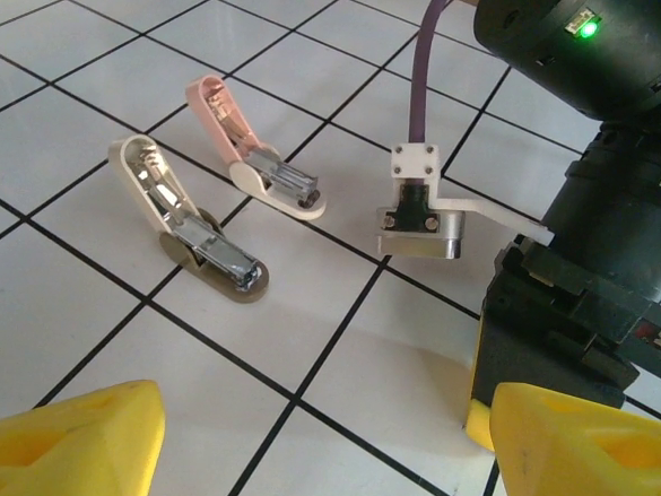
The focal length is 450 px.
The distance between the lens and the spot at (24, 467) is 6 centimetres.
The depth of the spot at (356, 35) is 45 centimetres.
The spot at (373, 303) sits 27 centimetres from the camera.
Of the spot at (586, 242) and the spot at (314, 233), the lower depth value goes to the spot at (586, 242).
The image puts the spot at (5, 251) at a depth of 26 centimetres.
